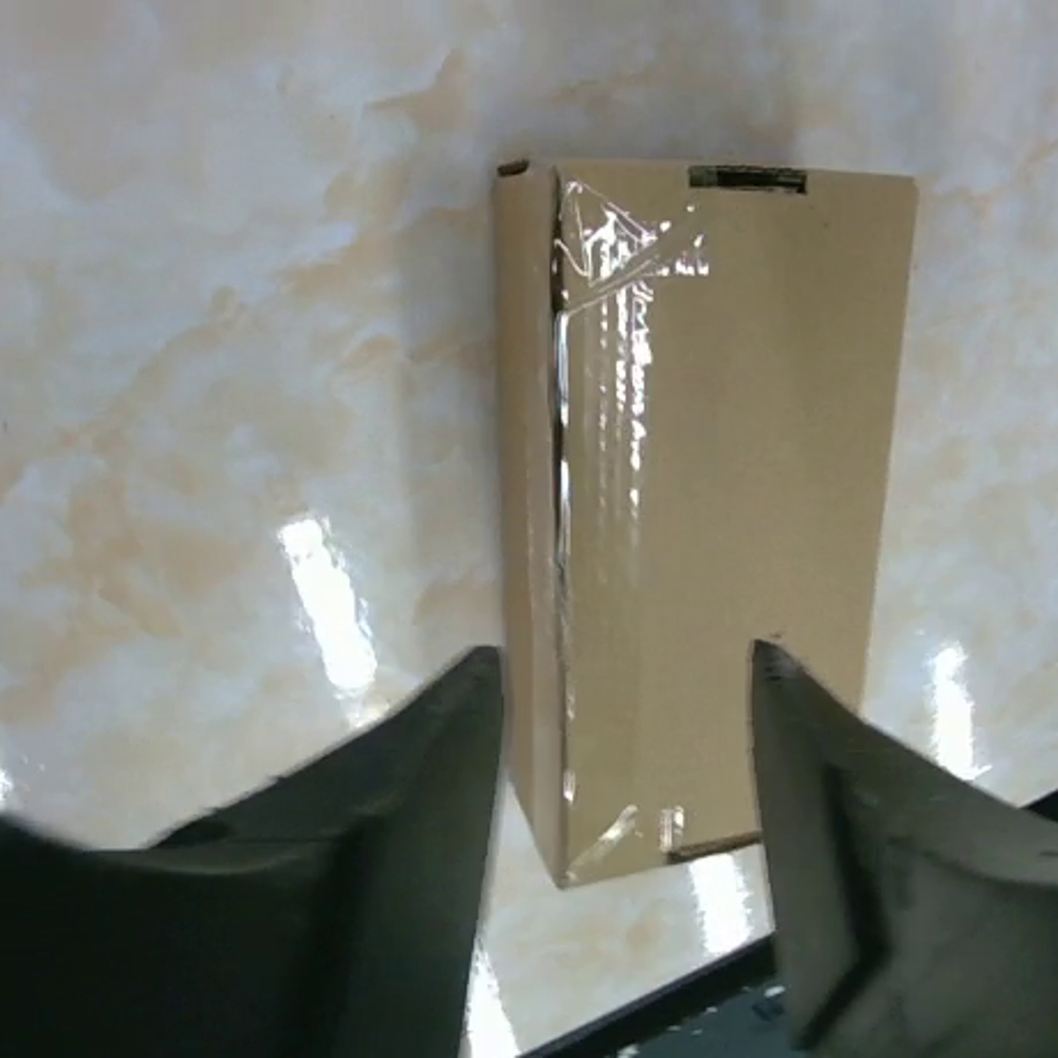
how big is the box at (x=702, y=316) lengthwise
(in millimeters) Approximately 178 mm.
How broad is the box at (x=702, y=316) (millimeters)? Approximately 101 mm.
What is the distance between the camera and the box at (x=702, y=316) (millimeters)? Approximately 204 mm.
